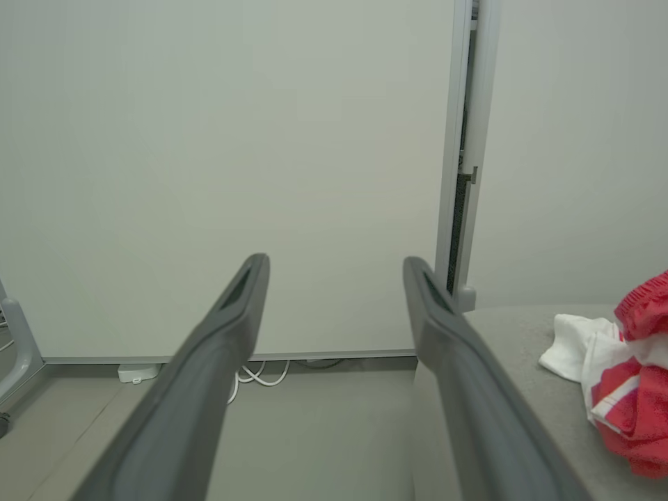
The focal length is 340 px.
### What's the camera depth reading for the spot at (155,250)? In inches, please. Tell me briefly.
Depth: 28.1in.

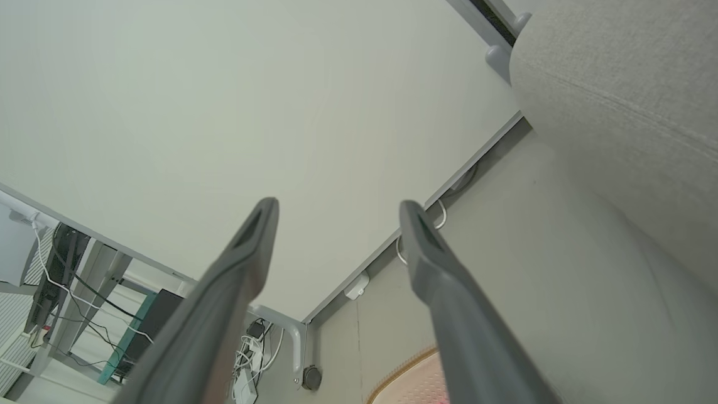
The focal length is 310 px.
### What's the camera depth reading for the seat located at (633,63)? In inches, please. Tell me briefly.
Depth: 9.2in.

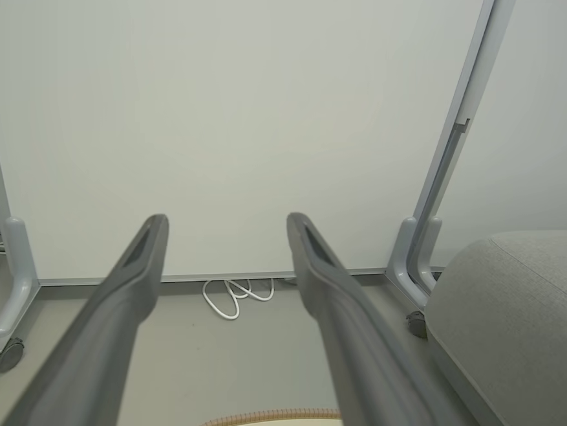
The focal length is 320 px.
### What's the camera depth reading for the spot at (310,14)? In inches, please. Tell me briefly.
Depth: 23.3in.

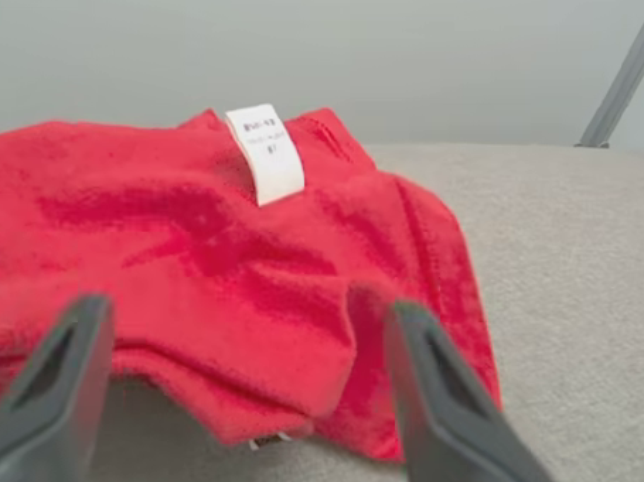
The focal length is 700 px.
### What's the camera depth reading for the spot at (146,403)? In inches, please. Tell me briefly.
Depth: 9.1in.

